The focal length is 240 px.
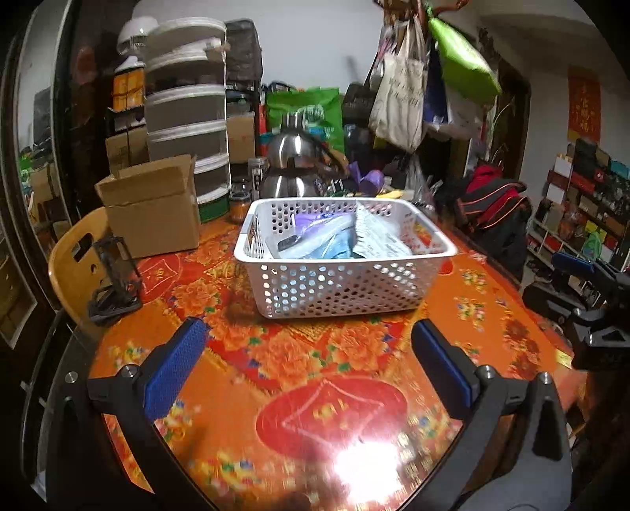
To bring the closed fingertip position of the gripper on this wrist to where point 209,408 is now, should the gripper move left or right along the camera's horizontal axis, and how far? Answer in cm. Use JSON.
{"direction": "left", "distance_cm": 11.9}

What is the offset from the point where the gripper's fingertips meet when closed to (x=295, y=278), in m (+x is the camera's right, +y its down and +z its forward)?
(-0.016, 0.002, 0.161)

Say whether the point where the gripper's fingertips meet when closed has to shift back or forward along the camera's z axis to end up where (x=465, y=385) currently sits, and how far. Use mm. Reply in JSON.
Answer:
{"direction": "back", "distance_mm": 71}

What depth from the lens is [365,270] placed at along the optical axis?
290mm

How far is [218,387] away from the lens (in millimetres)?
252

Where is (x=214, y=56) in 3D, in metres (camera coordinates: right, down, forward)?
(-0.240, -0.488, 0.435)

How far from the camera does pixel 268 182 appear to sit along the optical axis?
54.3 cm

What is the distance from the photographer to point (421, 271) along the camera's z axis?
1.005ft

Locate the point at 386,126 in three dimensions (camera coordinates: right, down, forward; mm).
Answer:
(312, -491, 856)

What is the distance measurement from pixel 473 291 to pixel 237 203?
0.59 metres

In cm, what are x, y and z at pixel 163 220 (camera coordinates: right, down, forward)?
(-31.2, -6.0, 45.3)

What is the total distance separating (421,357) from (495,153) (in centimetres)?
248.8

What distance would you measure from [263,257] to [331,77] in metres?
1.36

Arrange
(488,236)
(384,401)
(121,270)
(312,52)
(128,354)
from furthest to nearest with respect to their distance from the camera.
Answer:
(312,52) > (488,236) > (121,270) > (128,354) > (384,401)

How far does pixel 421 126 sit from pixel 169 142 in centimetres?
87.0

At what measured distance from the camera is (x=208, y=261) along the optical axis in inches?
18.88

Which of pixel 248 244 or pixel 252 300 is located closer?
pixel 248 244

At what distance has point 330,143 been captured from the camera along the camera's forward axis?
113.1 centimetres

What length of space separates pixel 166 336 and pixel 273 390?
188mm

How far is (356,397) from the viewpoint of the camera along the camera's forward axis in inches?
9.83

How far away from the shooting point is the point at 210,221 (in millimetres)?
635

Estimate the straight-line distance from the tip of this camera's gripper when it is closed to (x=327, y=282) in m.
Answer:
0.17

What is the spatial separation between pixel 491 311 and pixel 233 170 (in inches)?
41.90

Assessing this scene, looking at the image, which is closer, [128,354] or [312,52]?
[128,354]

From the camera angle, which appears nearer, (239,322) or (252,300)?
(239,322)

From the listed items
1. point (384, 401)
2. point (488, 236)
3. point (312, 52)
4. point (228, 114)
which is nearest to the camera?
point (384, 401)

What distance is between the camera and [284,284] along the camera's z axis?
0.30 m
